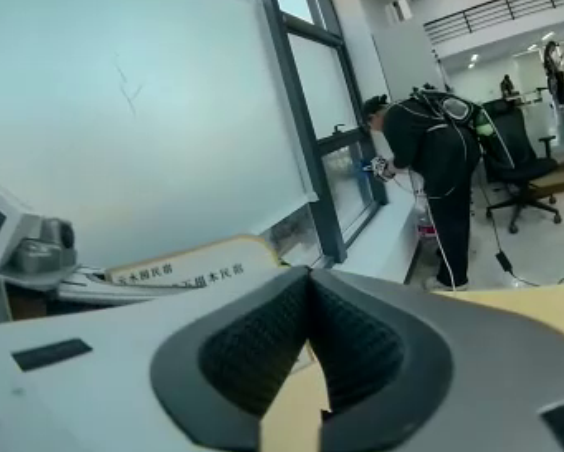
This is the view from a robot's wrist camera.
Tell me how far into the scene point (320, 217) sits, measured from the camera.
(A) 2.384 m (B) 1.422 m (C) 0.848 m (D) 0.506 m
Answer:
(B) 1.422 m
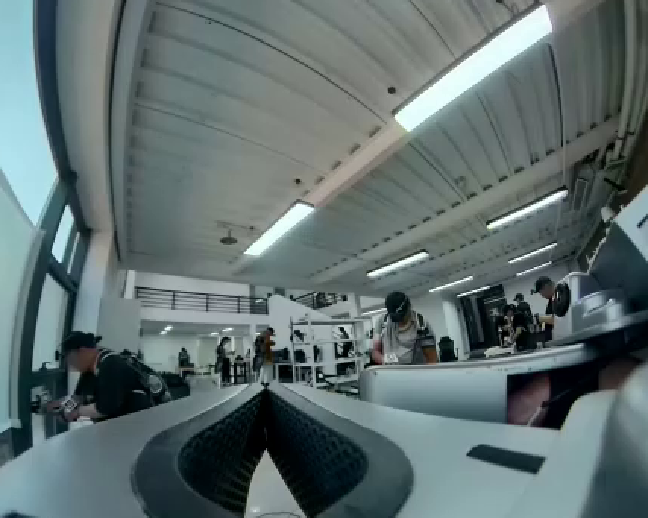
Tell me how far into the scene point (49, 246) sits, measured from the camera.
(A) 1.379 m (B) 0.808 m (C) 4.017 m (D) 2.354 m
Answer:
(B) 0.808 m
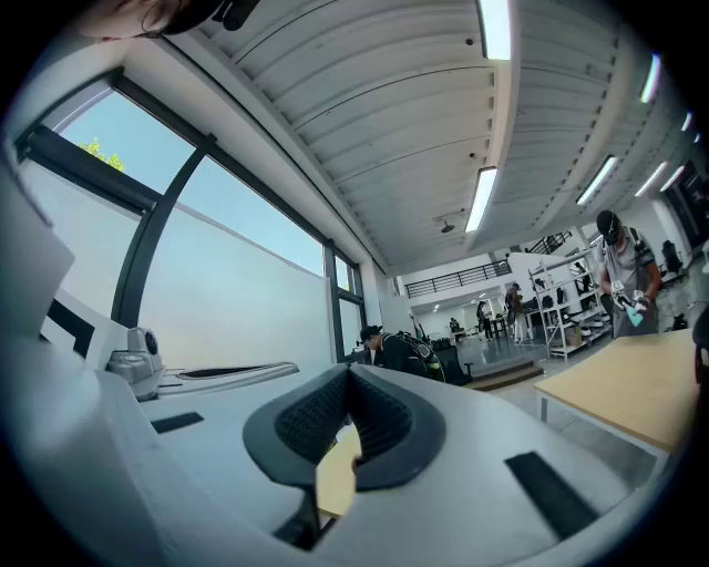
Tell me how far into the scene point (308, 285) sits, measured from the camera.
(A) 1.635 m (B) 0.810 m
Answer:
(A) 1.635 m
